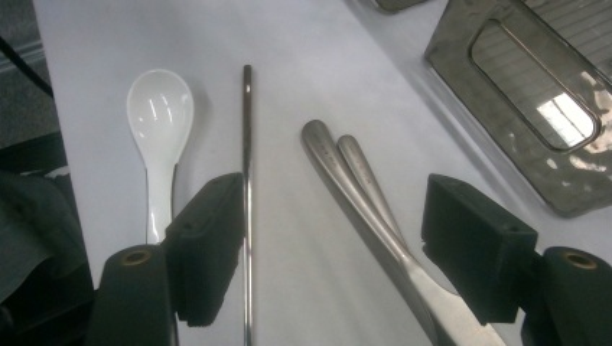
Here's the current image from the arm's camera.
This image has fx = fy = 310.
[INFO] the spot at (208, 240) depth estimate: 2.8 in
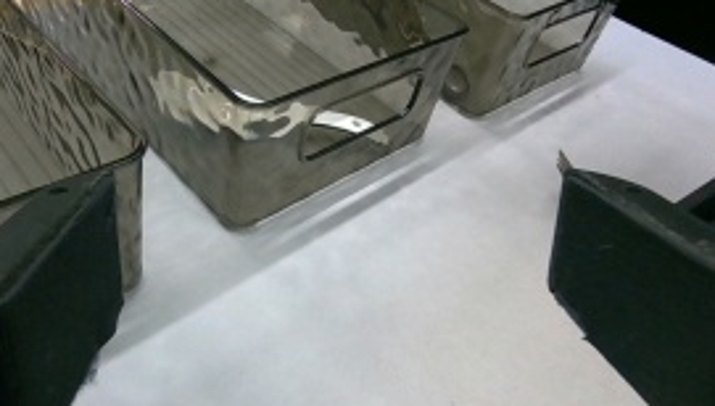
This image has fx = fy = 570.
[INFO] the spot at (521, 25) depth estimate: 13.5 in
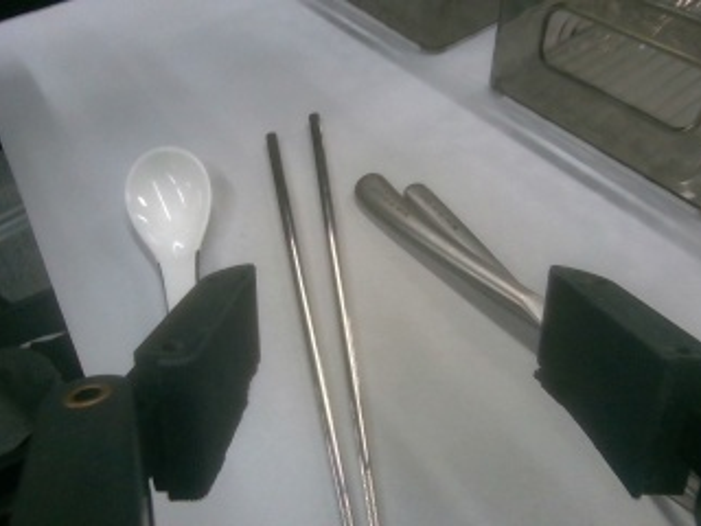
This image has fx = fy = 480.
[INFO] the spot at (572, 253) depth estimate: 8.3 in
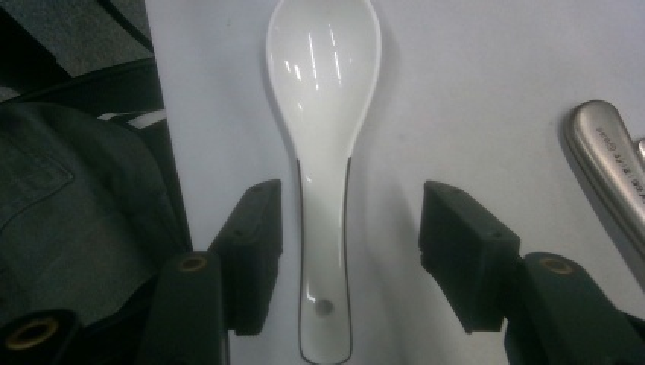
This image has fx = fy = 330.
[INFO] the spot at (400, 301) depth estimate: 4.5 in
